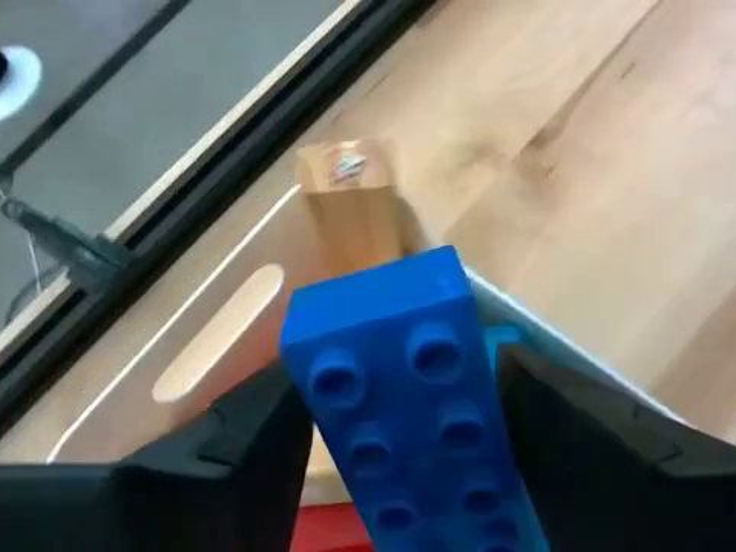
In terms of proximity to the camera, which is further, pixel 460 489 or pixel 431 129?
pixel 431 129

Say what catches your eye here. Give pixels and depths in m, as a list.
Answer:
- long blue studded brick (408, 402): 0.085 m

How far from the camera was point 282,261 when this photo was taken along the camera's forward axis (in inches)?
6.42

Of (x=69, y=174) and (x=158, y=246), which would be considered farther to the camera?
(x=69, y=174)

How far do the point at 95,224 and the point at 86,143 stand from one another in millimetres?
284

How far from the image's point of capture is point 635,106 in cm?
23.4

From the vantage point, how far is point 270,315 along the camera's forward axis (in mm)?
174

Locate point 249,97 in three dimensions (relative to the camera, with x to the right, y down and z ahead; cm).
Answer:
(-6.5, -9.6, 26.7)

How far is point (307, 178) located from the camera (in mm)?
129

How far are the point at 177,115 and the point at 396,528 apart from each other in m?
1.506

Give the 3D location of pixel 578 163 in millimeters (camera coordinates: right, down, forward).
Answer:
(96, -52, 229)

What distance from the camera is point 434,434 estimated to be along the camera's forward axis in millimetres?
87

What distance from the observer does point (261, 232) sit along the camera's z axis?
15.0 centimetres

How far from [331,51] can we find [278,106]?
41mm

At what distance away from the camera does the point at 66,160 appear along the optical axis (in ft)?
4.677

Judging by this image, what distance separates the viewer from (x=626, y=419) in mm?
69

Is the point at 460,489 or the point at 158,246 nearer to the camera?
the point at 460,489

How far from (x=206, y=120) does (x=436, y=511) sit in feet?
4.753
